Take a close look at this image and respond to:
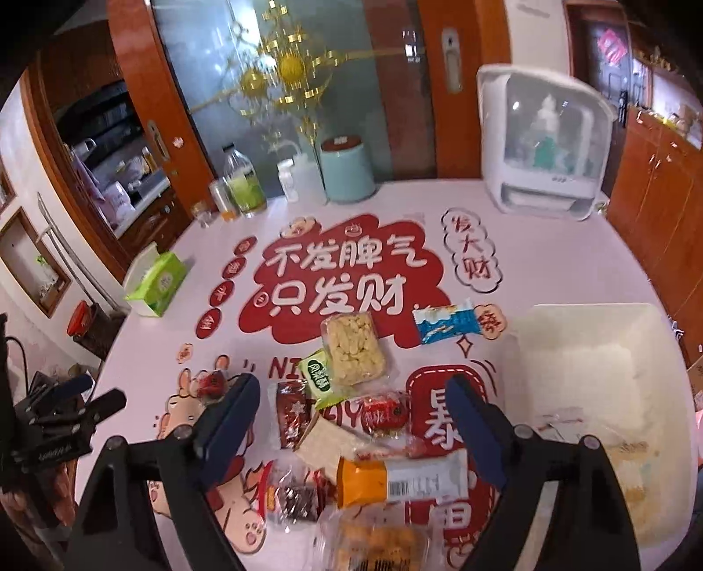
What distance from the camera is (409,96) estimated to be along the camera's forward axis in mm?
455

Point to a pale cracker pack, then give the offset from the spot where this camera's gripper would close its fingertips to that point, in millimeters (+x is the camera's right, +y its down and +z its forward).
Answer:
(356,346), offset (3, 12, 166)

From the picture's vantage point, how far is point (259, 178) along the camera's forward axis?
624 millimetres

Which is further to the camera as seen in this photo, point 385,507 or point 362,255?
point 362,255

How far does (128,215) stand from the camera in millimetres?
987

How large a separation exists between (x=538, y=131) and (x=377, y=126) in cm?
36.4

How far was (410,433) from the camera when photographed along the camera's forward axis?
24.7 centimetres

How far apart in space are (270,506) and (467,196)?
0.626m

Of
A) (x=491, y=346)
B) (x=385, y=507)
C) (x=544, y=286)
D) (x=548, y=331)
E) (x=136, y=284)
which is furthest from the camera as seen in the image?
(x=136, y=284)

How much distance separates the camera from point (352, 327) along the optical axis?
0.315m

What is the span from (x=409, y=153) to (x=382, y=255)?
13.14 inches

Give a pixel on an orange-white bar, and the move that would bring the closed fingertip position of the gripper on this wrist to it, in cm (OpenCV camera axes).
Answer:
(395, 481), offset (3.7, 12.1, 6.8)

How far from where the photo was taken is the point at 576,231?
386 mm

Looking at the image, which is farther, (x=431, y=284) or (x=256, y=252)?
(x=256, y=252)

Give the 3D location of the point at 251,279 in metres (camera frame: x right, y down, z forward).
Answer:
(-0.179, -0.041, 0.456)

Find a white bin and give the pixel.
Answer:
(606, 374)

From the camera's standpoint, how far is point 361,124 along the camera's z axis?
20.87 inches

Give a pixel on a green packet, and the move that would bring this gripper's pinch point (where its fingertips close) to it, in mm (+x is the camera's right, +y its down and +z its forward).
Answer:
(318, 377), offset (-40, 48, 166)

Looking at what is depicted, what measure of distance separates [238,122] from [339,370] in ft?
2.084

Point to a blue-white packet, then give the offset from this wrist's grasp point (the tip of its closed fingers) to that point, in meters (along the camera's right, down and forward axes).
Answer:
[446, 325], offset (0.111, -0.010, 0.177)

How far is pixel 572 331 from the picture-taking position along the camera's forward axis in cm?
23.4

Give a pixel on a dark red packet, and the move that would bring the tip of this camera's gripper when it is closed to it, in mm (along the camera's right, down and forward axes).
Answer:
(289,413), offset (-71, 87, 146)

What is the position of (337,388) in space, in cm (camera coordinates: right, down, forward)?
(-1.6, 9.3, 28.4)
